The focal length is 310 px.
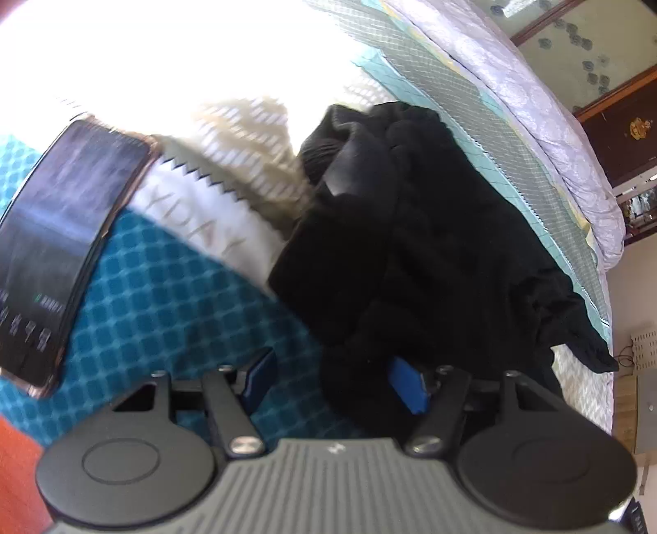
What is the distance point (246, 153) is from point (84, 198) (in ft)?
0.38

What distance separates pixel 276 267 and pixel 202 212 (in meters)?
0.06

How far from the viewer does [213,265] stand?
6.31 inches

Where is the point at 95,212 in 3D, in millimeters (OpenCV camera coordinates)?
(-131, -38, 125)

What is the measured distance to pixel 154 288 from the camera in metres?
0.14

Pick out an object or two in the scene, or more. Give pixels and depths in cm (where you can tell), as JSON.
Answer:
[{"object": "lilac quilt", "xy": [534, 103], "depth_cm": 69.5}, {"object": "teal patterned sheet", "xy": [164, 296], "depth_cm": 14.0}, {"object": "smartphone", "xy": [62, 247]}, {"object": "black pants", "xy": [431, 230]}]

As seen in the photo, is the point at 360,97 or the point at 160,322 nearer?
the point at 160,322

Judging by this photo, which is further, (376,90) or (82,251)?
(376,90)

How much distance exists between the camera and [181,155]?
0.17 metres

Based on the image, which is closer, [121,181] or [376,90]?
[121,181]

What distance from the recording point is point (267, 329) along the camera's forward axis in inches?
6.49

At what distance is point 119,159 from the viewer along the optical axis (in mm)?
139

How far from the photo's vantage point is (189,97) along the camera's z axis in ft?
0.60

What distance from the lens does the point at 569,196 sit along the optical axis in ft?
2.50

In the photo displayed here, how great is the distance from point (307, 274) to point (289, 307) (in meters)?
0.02

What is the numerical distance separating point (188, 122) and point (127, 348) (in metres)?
0.16

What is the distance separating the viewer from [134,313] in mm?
128

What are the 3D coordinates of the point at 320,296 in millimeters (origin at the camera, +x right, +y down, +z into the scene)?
(-9, 8, 176)
